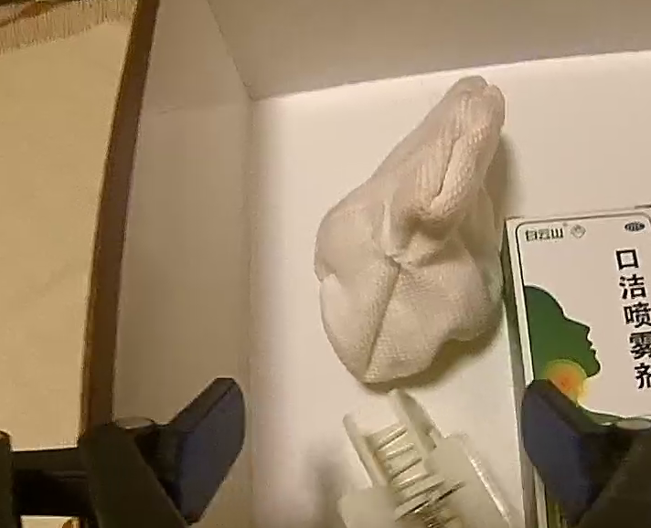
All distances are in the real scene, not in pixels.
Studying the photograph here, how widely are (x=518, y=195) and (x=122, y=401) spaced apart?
0.18m

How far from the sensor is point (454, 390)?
23.8cm

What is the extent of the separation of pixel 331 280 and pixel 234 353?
45 mm

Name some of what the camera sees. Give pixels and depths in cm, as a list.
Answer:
- green spray carton (602, 324): 20.6 cm

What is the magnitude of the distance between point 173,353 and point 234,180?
10.3cm

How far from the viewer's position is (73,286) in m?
0.63

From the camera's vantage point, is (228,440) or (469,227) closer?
(228,440)

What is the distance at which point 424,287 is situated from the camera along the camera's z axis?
0.21 m

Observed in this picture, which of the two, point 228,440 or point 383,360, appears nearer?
point 228,440

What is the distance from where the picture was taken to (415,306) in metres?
0.21

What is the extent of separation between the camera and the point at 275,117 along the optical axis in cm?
30.6

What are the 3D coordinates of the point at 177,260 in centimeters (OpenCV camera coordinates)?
(-4.3, -0.1, 19.6)

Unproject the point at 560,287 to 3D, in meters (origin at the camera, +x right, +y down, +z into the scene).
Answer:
(0.077, 0.008, 0.215)

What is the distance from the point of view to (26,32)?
2.713 ft

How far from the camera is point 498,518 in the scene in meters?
0.18

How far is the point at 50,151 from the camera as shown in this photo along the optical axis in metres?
0.72

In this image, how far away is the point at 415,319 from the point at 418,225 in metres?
0.03

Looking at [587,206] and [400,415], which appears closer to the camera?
[400,415]
